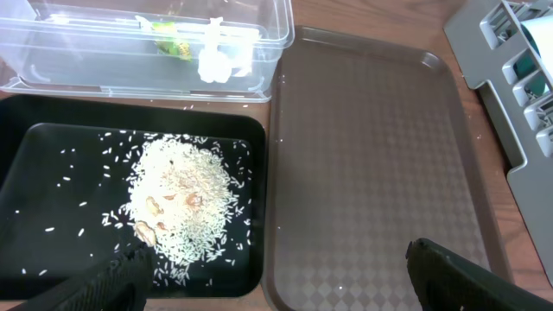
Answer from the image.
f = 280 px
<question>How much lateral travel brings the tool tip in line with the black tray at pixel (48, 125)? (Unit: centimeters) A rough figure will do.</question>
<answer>left 26</answer>
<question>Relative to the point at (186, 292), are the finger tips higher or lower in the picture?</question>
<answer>higher</answer>
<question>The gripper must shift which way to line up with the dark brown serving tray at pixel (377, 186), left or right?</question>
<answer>right</answer>
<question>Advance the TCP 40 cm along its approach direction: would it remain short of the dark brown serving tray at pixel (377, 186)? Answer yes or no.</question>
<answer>no</answer>
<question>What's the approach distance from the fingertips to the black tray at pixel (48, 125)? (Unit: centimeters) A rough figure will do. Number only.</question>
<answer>22</answer>
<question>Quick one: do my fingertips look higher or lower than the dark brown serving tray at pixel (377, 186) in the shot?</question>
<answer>lower</answer>
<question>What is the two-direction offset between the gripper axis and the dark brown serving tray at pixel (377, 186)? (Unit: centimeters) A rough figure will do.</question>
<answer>right 13 / down 12</answer>
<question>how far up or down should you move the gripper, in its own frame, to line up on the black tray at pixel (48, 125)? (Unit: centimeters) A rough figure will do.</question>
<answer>down 3</answer>
